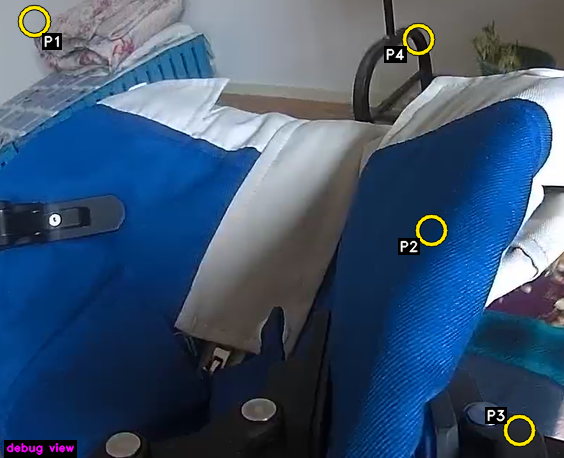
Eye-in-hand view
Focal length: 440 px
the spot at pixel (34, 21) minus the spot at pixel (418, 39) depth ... 81 cm.
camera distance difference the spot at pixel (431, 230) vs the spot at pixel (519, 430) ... 3 cm.
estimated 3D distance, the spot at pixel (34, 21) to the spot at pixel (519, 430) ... 226 cm.
